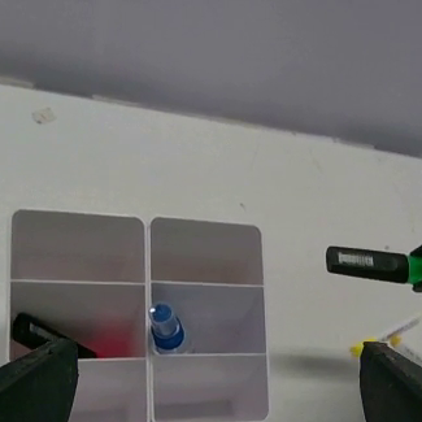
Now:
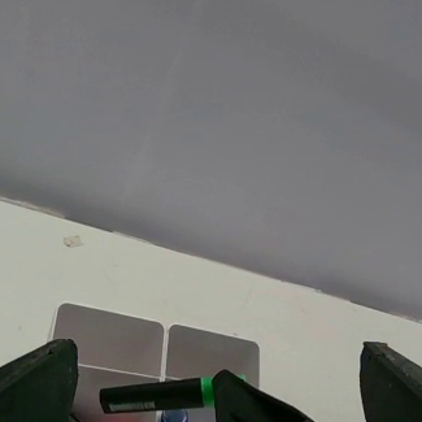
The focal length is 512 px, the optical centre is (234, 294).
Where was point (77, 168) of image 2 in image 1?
[32, 22]
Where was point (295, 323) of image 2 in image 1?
[310, 184]
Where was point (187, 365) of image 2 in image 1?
[180, 259]
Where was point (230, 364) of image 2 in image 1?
[227, 252]
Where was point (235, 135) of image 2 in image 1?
out of view
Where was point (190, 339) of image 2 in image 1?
[176, 231]
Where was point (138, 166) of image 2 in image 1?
[105, 11]
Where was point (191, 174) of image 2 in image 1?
[171, 13]
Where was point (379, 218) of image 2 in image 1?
[406, 44]
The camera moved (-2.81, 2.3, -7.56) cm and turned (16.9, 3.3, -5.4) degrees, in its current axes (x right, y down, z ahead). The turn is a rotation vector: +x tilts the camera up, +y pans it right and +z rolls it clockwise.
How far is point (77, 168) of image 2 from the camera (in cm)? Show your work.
In image 1: (32, 22)
Lens distortion: small
With the camera's turn undone = (32, 22) rotated by (-16.9, -3.3, 5.4) degrees = (38, 173)
Shift in x = 38 - 77 = -39 px
Pixels from centre = 38 - 234 = -196 px
Depth = (focal length * move right - pixels from centre * move ahead) / shift = (512 * (-2.81) - (-196) * (-7.56)) / (-39) = (-1438.72 - 1481.76) / (-39) = -2920.48 / (-39) = 74.9 cm
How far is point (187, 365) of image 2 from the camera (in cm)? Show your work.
In image 1: (180, 259)
Lens distortion: small
With the camera's turn undone = (180, 259) rotated by (-16.9, -3.3, 5.4) degrees = (145, 406)
Shift in x = 145 - 187 = -42 px
Pixels from centre = 145 - 234 = -89 px
Depth = (focal length * move right - pixels from centre * move ahead) / shift = (512 * (-2.81) - (-89) * (-7.56)) / (-42) = (-1438.72 - 672.84) / (-42) = -2111.56 / (-42) = 50.3 cm
